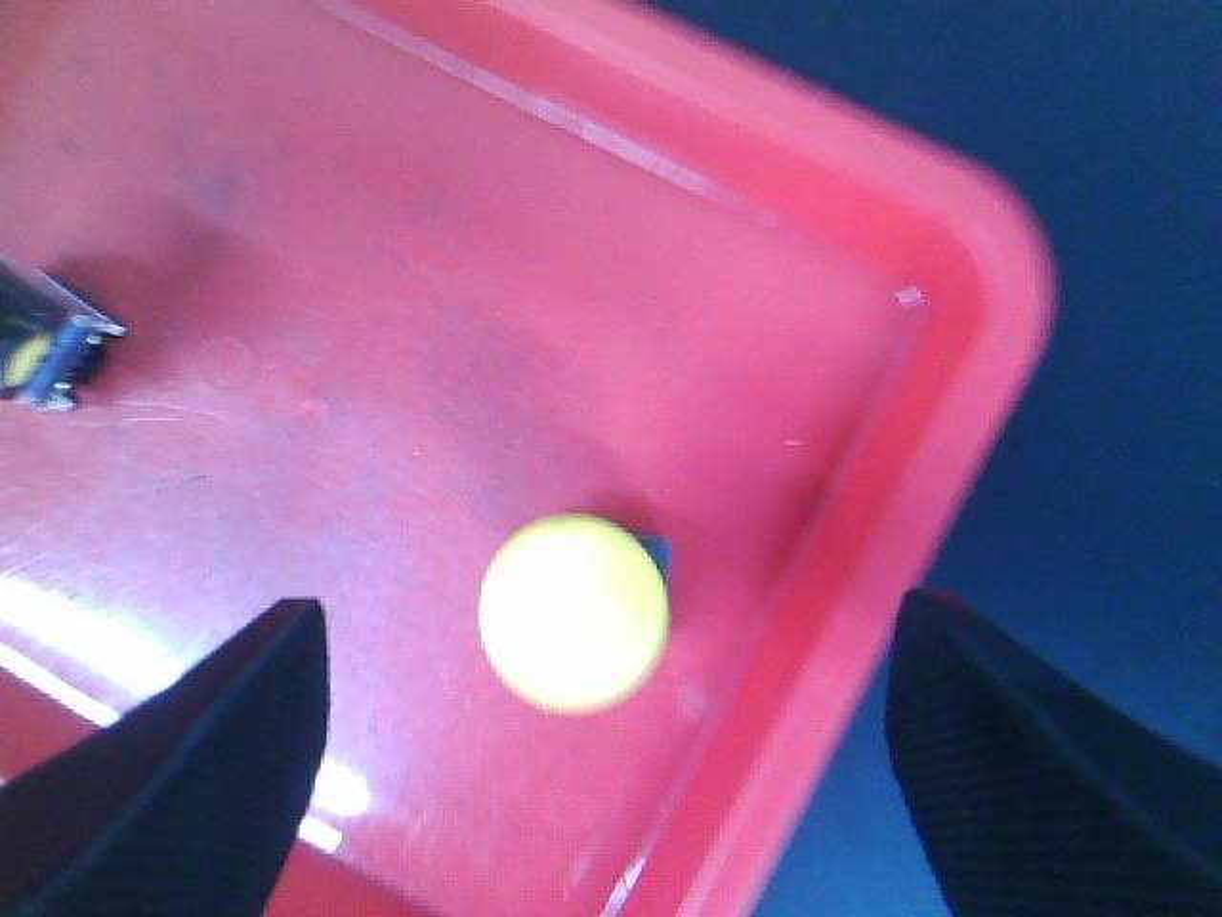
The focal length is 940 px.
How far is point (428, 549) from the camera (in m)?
0.272
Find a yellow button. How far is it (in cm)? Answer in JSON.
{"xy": [575, 610], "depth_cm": 19.6}
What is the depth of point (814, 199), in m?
0.259
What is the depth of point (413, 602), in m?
0.270
